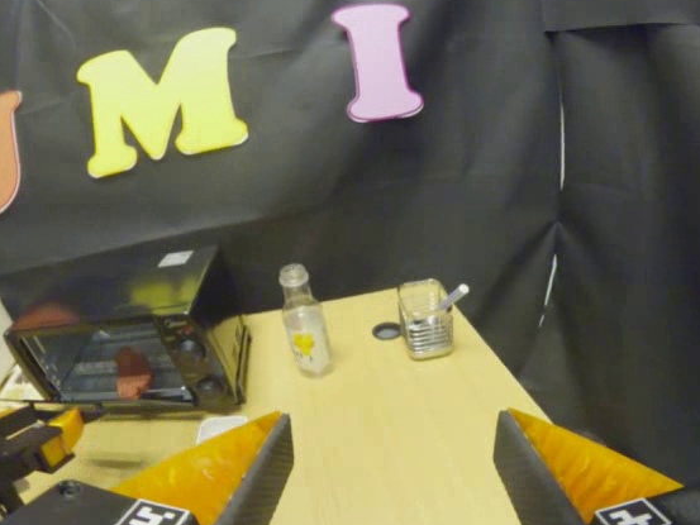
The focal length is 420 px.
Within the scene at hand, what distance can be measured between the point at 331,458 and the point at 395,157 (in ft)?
2.068

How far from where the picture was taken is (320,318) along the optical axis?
57.6cm

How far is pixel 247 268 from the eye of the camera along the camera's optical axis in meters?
0.825

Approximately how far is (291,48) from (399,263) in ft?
1.847

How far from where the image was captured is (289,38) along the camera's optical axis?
0.662 metres

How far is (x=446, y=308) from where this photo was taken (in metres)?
0.566

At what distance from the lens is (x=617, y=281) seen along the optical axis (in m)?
0.748

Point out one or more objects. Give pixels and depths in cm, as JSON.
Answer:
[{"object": "light wooden table", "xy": [384, 507], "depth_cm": 35.8}]

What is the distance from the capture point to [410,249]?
2.882 feet

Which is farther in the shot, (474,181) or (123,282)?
(474,181)

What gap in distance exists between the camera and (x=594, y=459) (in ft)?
0.292

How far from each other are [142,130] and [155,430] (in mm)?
613

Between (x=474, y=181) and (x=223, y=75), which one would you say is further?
(x=474, y=181)

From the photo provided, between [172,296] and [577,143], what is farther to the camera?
[577,143]

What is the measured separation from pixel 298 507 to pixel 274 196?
0.617 m

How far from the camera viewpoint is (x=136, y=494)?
0.268 ft

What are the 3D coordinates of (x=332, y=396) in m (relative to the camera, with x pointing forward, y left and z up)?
(0.554, 0.028, -0.219)

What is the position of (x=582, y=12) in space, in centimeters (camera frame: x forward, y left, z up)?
(57.3, -46.3, 59.3)
